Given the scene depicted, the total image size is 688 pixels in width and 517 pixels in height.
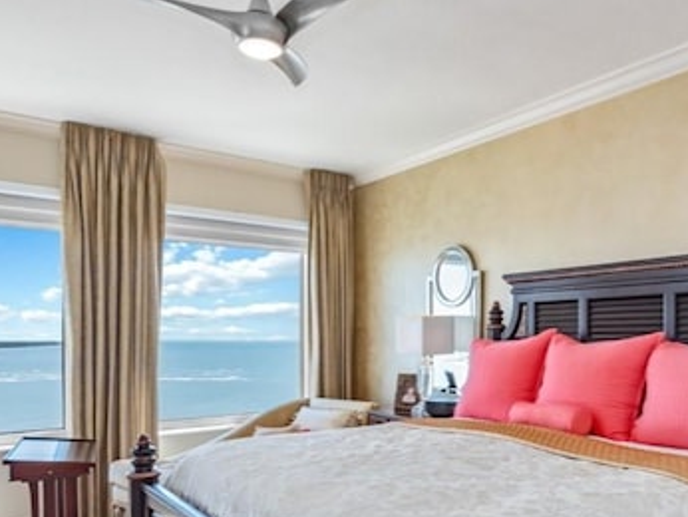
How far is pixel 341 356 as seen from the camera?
560 cm

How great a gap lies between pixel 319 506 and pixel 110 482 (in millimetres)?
2959

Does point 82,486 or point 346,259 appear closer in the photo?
point 82,486

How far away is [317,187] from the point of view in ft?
18.6

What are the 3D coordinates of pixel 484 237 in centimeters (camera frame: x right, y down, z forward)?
(100, -14, 442)

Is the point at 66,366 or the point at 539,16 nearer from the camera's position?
the point at 539,16

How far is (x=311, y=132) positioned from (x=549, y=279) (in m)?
2.04

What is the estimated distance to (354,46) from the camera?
3324 millimetres

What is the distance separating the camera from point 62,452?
375 cm

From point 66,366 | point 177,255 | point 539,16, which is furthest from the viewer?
point 177,255

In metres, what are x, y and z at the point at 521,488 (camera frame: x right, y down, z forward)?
(0.55, 0.71, 1.84)

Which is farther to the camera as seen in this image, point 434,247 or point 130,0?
point 434,247

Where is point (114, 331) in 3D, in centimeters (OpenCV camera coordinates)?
(-157, 53, 467)

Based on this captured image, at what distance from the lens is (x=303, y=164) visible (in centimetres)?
557

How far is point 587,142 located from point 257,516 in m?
2.86

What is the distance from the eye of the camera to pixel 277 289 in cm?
581

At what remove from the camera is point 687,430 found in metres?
2.38

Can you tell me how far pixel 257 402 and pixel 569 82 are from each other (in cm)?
365

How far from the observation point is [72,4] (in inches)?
122

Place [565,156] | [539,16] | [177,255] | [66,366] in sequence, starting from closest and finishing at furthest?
[539,16], [565,156], [66,366], [177,255]

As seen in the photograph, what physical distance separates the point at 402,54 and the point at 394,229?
2.13m

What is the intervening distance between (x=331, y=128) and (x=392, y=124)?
44 cm

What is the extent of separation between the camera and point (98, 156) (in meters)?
4.78
